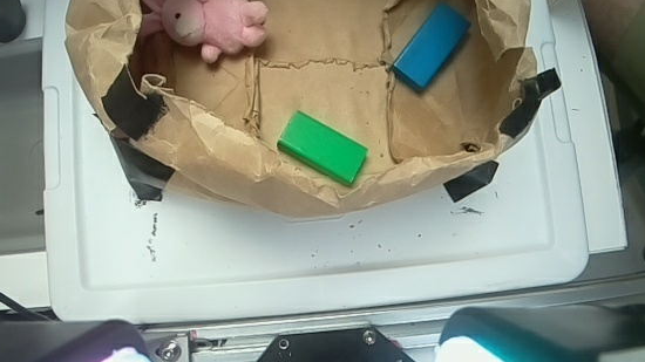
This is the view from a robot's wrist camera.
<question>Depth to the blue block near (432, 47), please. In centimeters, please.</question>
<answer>approx. 28 cm</answer>
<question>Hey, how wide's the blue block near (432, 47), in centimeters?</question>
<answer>approx. 3 cm</answer>
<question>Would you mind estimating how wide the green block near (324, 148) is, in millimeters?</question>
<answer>approx. 33 mm</answer>
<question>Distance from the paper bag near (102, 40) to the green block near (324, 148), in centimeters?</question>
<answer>approx. 16 cm</answer>
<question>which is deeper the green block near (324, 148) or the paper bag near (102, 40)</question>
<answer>the green block</answer>
